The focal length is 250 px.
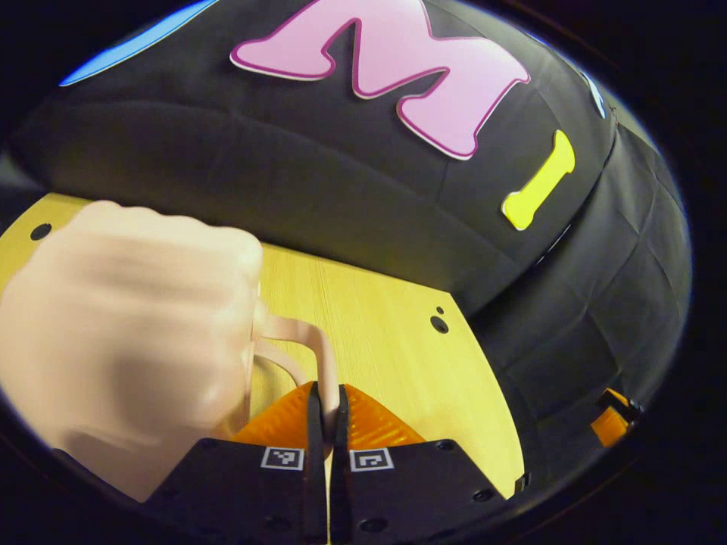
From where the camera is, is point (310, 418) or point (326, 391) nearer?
point (310, 418)

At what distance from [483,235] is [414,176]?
248 millimetres

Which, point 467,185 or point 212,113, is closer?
point 212,113

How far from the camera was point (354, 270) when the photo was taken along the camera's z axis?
1.702 ft

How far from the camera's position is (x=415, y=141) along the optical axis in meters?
0.285

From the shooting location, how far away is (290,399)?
0.106 metres

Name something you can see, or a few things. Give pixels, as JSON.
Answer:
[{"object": "pink suitcase", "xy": [126, 348]}]

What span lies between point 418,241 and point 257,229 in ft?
0.974

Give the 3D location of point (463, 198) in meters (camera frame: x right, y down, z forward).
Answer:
(0.182, -0.147, 0.389)

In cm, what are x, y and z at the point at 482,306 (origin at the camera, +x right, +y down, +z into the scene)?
(41.6, 13.1, 76.7)

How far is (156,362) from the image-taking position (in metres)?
0.095

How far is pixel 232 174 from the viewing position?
0.268 metres

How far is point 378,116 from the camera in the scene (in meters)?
0.243

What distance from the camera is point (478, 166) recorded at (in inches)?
13.16

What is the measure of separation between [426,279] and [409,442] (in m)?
0.533

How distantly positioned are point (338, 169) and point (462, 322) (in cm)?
52.4

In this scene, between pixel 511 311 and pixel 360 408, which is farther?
pixel 511 311

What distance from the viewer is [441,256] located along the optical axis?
1.699 ft
